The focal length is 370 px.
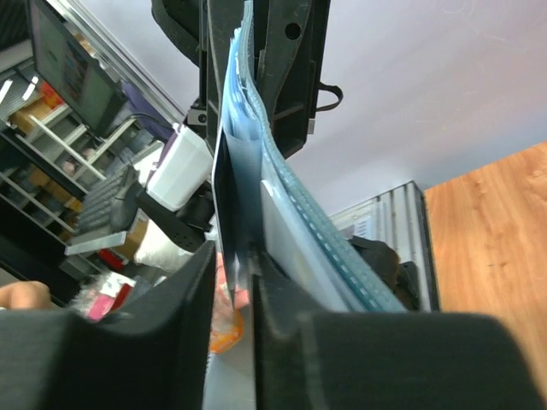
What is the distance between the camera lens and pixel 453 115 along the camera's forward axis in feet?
2.130

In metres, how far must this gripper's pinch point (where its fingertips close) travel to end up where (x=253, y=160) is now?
0.045

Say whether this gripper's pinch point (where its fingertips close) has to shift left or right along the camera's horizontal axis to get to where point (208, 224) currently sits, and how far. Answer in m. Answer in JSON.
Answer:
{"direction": "left", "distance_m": 0.078}

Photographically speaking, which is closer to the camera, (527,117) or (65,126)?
(527,117)

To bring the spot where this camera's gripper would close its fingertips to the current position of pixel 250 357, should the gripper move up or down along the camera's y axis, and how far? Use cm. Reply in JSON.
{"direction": "down", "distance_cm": 27.3}

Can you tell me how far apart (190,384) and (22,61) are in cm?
512.0

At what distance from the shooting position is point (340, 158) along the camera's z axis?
751 mm

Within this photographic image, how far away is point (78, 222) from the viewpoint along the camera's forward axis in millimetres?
858

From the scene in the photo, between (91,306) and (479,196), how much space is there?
3464 mm

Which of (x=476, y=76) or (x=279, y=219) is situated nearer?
(x=279, y=219)

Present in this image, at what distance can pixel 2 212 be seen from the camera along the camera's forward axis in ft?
13.122

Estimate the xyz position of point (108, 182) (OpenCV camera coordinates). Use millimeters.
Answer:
(-351, -48, 755)

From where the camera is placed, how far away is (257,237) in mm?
131

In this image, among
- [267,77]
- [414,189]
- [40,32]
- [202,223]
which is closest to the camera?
[267,77]

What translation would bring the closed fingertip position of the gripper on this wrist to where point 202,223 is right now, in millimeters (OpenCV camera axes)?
(-86, 8, 375)

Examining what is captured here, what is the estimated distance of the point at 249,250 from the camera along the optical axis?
137 mm

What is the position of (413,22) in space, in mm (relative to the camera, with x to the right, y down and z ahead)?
(211, -277, 567)

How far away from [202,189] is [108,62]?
349 mm

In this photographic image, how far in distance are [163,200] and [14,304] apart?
662mm

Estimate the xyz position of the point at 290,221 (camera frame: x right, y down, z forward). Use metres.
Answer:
(0.005, 0.005, 0.107)

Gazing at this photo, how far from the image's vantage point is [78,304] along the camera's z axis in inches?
136.94

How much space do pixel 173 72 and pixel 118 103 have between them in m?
0.147

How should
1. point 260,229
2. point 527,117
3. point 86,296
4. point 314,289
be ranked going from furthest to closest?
point 86,296 > point 527,117 > point 260,229 > point 314,289

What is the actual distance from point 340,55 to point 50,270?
13.998 feet

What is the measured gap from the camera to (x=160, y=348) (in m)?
0.066

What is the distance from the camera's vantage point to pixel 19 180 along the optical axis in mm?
4094
